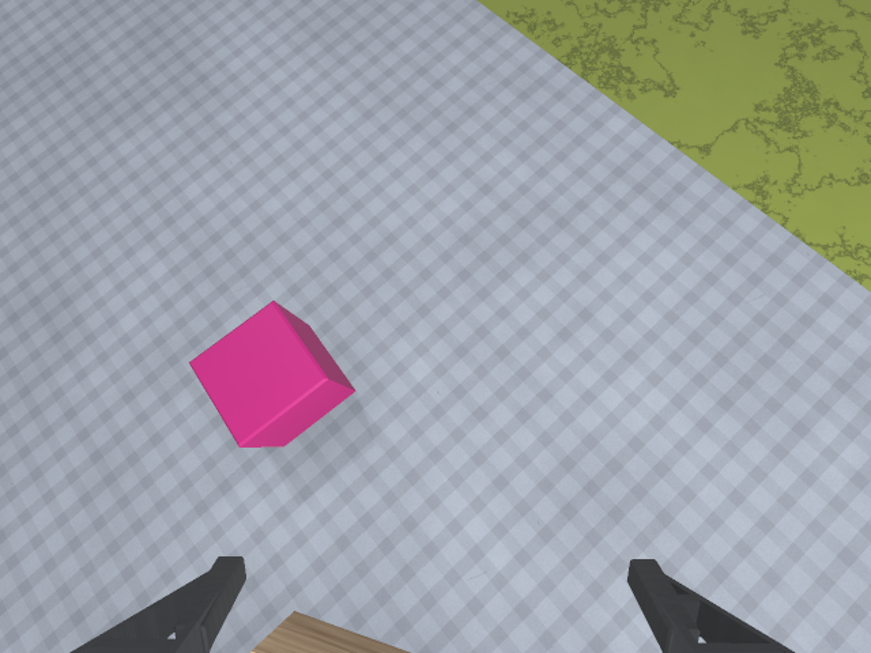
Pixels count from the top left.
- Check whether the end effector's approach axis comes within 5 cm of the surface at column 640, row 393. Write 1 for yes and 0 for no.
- 0
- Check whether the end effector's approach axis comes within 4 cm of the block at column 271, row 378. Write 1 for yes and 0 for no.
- 0
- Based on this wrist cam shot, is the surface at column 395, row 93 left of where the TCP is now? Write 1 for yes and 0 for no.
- 1
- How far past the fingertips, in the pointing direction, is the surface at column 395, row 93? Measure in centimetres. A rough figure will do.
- Estimated 20 cm.
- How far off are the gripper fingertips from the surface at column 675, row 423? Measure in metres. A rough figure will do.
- 0.14 m.
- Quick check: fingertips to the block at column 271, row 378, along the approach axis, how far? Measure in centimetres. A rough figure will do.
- Roughly 8 cm ahead of the tips.
